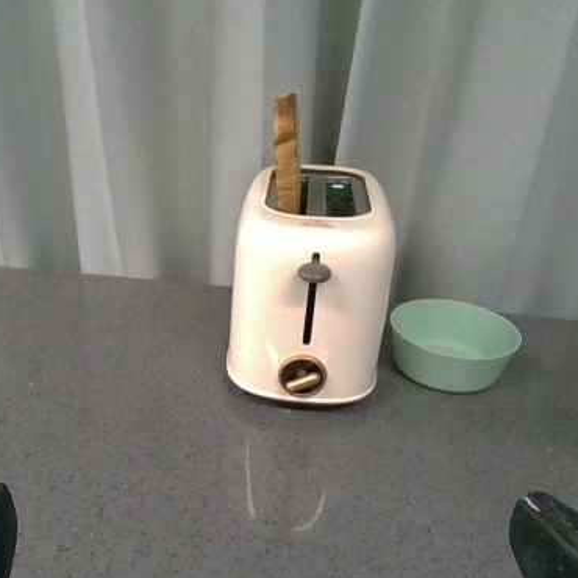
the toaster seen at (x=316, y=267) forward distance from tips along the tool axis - 35.7cm.
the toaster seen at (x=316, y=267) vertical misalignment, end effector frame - Down by 8.8cm.
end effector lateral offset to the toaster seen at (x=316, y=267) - Right by 7.5cm.
